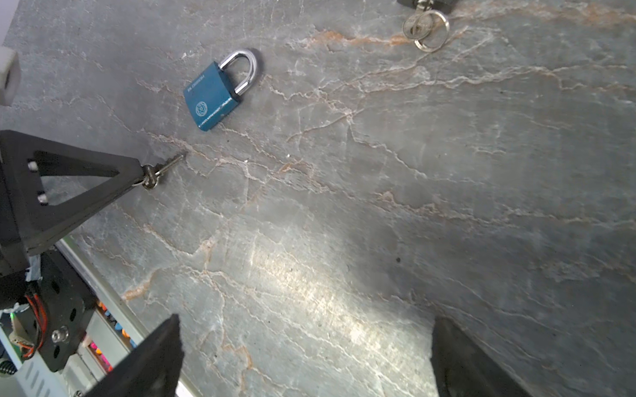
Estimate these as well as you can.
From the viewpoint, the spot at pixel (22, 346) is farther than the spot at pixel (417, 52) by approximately 95 mm.
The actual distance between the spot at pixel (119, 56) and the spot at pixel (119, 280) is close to 197 mm.
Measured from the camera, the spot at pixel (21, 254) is 163 mm away.
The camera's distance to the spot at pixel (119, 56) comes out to 263 mm.
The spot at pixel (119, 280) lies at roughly 244 mm from the camera.
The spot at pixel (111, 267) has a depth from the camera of 248 mm.
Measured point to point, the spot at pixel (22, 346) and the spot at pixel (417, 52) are 400 mm apart.
